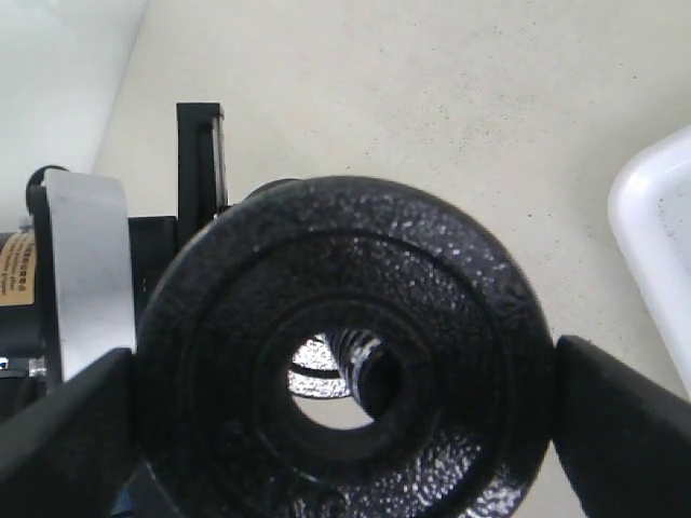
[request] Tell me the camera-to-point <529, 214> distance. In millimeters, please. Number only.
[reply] 327
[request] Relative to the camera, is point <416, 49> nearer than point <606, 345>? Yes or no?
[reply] No
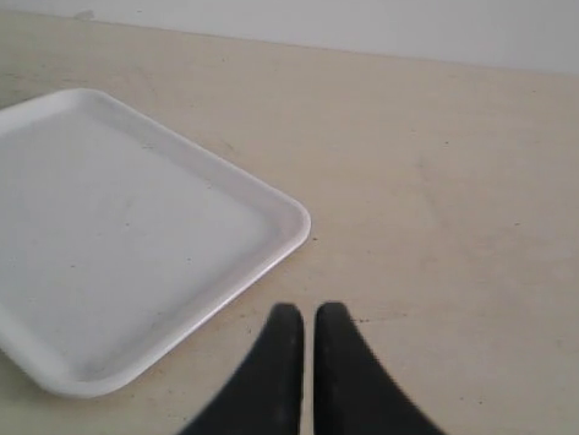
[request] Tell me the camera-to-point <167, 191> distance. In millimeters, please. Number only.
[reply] 434
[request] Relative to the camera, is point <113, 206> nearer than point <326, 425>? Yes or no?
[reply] No
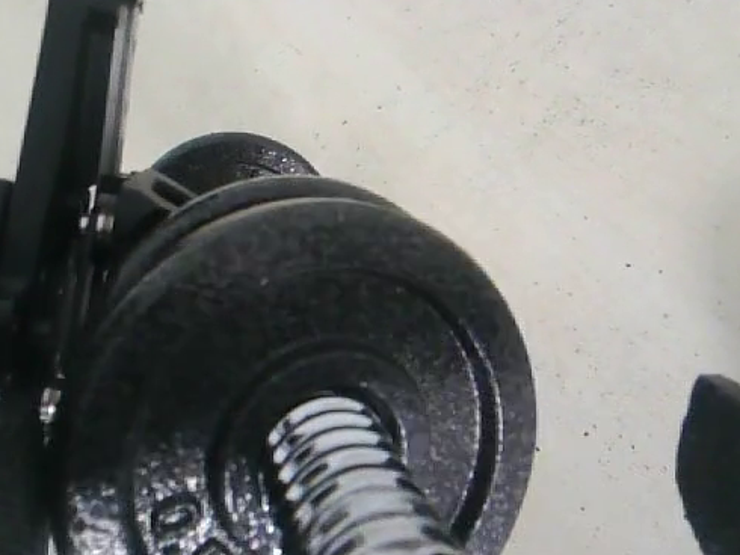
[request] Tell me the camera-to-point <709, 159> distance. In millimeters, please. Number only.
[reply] 276
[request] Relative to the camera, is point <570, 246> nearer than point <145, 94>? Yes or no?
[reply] Yes
